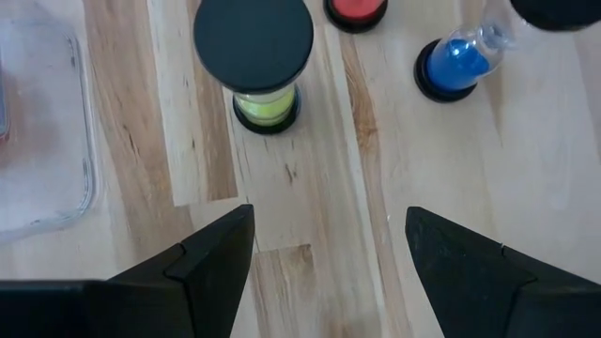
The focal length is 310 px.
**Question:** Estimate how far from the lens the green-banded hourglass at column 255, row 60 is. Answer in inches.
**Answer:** I'd estimate 5 in.

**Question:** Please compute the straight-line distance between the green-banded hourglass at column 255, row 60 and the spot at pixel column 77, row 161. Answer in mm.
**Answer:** Close to 168 mm.

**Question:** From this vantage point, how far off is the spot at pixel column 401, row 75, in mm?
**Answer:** About 220 mm from the camera.

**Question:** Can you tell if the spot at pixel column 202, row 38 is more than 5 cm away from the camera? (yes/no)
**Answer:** yes

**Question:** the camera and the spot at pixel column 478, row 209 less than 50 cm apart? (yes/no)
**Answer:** yes

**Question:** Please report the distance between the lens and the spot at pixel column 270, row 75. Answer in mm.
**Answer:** About 115 mm from the camera.

